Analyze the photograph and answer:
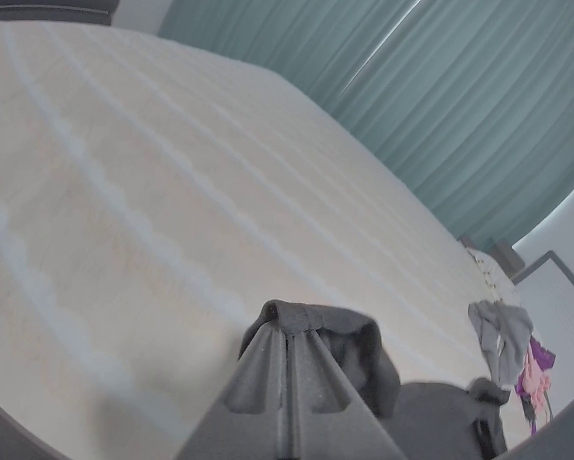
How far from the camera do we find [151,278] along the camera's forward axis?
12.4cm

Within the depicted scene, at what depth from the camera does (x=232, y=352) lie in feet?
0.418

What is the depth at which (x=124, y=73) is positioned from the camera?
227 millimetres

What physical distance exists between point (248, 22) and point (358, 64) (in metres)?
0.832

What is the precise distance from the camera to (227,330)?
0.134 m

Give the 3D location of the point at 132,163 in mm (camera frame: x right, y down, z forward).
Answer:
(-129, -53, 161)

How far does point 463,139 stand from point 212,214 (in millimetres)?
1592

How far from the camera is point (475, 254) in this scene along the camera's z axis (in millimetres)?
1091

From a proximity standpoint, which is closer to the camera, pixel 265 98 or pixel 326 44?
pixel 265 98

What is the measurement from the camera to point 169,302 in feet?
0.405

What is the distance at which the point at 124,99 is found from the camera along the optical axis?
0.644ft

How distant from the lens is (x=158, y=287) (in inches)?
4.89

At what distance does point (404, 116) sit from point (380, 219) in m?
1.145

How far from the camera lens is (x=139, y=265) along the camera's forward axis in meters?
0.124

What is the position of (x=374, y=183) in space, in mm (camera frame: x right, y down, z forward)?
(259, -133, 629)

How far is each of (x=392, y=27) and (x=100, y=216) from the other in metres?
1.615

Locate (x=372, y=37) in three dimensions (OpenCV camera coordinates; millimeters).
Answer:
(518, -1136, 1017)

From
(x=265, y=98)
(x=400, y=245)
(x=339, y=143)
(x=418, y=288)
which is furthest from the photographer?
(x=339, y=143)

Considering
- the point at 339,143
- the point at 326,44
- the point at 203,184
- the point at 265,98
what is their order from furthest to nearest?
the point at 326,44, the point at 339,143, the point at 265,98, the point at 203,184

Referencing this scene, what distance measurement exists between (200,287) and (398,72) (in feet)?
5.019

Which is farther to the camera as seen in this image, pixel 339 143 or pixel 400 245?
pixel 339 143

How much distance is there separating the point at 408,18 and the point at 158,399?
1.713 metres

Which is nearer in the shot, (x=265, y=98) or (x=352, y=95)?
(x=265, y=98)
